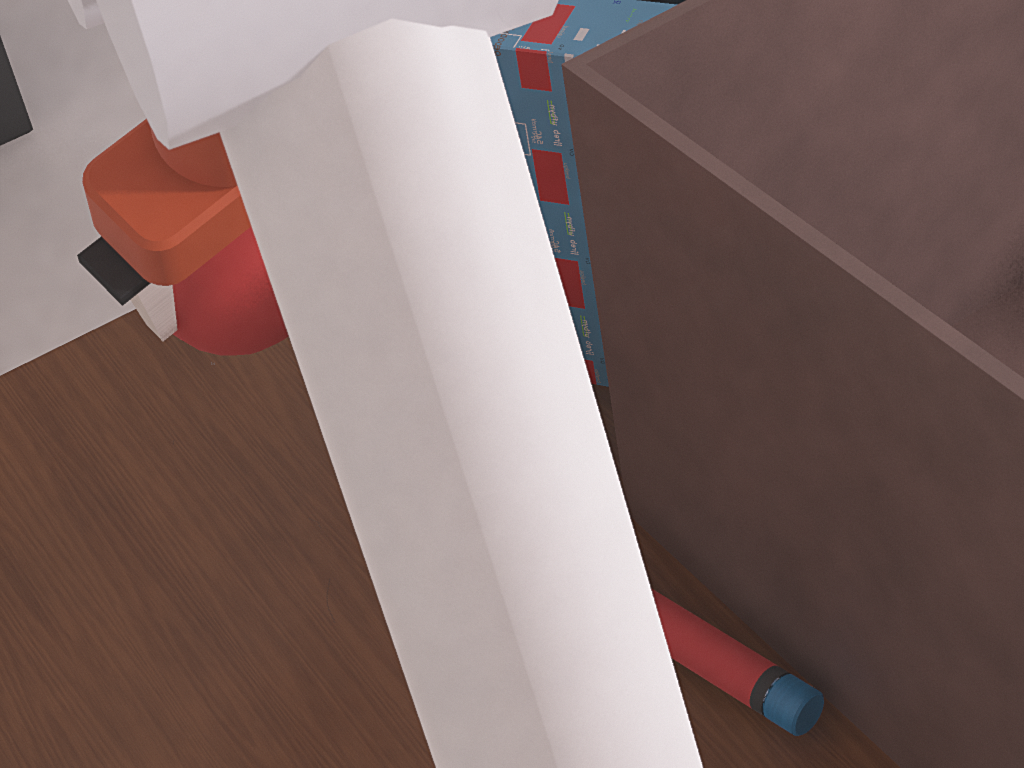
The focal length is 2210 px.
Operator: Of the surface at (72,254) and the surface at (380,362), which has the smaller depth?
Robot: surface at (380,362)
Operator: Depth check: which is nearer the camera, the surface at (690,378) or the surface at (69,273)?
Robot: surface at (690,378)
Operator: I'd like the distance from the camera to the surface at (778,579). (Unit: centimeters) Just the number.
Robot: 79.3
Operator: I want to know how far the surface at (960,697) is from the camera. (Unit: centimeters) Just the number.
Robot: 71.5
